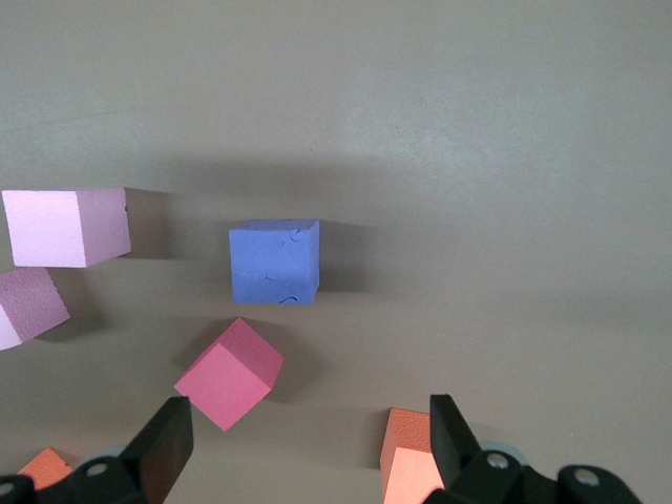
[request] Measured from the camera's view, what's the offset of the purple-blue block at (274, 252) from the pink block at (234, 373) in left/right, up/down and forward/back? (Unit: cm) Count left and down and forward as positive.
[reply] (-3.7, -9.9, -2.4)
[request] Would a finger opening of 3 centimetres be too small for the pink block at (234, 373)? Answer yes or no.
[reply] Yes.
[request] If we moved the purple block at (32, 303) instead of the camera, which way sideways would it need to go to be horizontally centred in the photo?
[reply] right
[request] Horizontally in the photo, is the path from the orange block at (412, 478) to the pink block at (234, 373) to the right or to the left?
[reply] left
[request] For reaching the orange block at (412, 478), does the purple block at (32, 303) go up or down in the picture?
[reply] down
